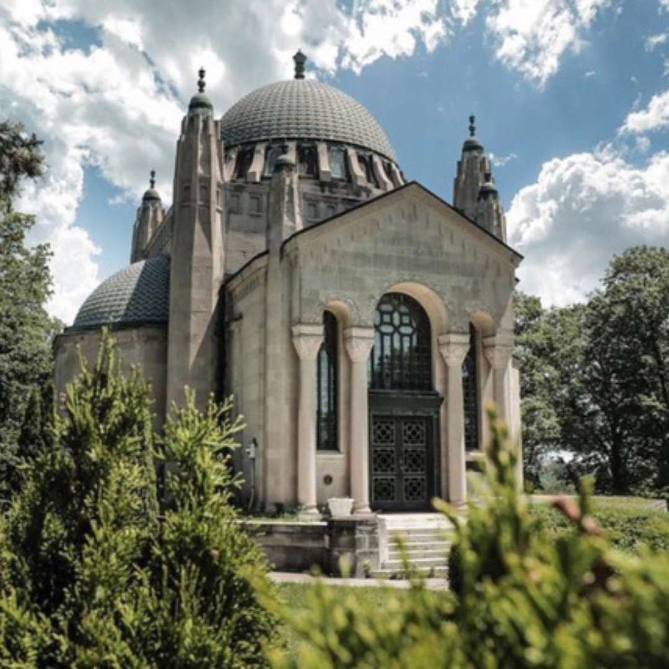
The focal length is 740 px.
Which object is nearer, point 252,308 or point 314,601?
point 314,601

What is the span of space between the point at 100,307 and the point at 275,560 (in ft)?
52.8

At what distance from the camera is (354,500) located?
22.6 m

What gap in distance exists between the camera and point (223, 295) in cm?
2791

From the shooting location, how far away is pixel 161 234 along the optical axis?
1476 inches

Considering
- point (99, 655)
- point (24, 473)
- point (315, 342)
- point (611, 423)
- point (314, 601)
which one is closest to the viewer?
point (314, 601)

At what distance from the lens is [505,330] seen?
25969 millimetres

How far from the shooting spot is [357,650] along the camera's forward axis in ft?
9.57

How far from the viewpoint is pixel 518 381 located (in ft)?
94.3

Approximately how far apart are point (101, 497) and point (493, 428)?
495cm

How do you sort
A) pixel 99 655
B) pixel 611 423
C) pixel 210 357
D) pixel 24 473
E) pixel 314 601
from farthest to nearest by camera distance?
pixel 611 423
pixel 210 357
pixel 24 473
pixel 99 655
pixel 314 601

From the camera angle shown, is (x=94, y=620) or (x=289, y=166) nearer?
(x=94, y=620)

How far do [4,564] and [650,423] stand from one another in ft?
131

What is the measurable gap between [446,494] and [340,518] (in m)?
6.60

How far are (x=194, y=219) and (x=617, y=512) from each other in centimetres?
1776

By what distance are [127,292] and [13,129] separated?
1214cm

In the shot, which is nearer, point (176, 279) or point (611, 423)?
point (176, 279)

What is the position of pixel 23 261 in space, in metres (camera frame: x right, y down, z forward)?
(-13.39, -3.16, 32.03)

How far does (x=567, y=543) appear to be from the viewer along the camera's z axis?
102 inches

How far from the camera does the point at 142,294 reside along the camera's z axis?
3059cm

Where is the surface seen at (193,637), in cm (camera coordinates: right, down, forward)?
(-115, 247, 605)

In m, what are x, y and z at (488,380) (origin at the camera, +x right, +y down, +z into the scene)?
(5.42, 1.60, 26.16)

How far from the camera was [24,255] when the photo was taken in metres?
31.8
